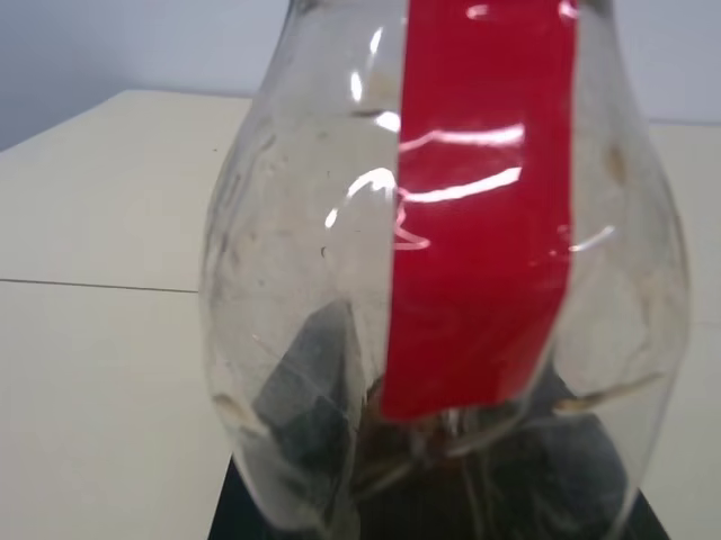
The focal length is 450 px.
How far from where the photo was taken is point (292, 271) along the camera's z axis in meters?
0.177

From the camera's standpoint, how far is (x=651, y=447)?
162mm

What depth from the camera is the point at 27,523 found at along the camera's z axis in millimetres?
131

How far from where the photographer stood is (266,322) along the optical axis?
15.0cm

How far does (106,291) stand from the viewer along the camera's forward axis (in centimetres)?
22.4
